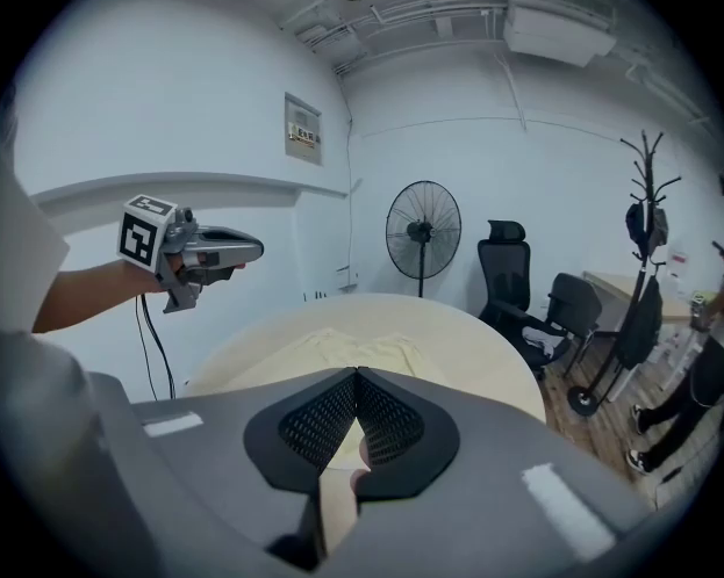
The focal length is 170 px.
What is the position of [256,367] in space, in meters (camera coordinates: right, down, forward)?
(-0.293, 0.220, 0.423)

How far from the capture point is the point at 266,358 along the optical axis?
1.563 ft

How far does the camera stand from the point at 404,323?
0.63 metres

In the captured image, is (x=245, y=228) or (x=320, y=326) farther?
(x=245, y=228)

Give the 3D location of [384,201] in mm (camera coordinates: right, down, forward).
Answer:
(219, -866, 1607)

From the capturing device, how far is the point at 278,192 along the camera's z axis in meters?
1.10

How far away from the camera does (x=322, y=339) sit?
20.70 inches

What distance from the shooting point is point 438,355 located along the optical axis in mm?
452

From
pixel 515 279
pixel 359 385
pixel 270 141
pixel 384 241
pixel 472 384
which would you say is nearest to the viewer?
pixel 359 385

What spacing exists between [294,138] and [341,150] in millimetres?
602

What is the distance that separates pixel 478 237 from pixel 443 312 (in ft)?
3.81

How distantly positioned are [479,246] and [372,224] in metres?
1.04

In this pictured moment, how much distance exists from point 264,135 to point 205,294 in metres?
1.00

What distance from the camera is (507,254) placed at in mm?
1013

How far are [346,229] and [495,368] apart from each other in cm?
170.2

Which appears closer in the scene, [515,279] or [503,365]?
[503,365]

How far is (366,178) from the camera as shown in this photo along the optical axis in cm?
158.7

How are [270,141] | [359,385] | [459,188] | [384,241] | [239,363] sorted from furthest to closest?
[384,241] → [459,188] → [270,141] → [239,363] → [359,385]

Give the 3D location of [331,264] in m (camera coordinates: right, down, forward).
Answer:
(-0.292, -0.241, 1.664)

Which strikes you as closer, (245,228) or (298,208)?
(245,228)

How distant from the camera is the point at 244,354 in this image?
1.625 feet

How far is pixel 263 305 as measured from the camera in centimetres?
112.1

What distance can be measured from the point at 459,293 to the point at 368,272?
96.4 cm
